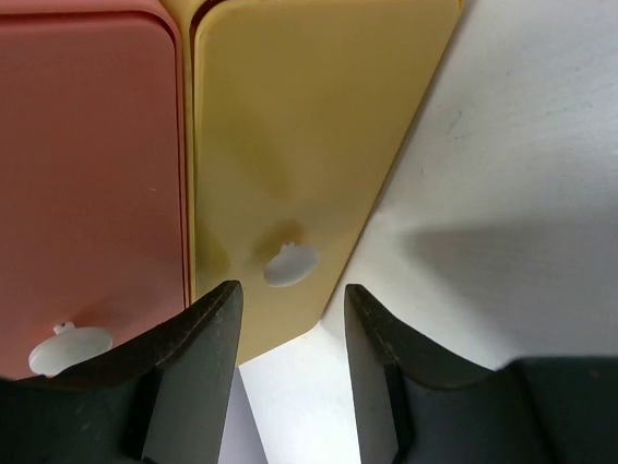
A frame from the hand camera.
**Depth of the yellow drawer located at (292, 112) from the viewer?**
9.9 centimetres

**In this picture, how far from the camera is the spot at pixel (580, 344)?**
10.8 centimetres

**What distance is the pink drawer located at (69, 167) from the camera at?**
7.9 centimetres

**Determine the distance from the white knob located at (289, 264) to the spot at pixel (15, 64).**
10.2 centimetres

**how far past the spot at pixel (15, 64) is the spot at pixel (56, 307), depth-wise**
4.2 centimetres

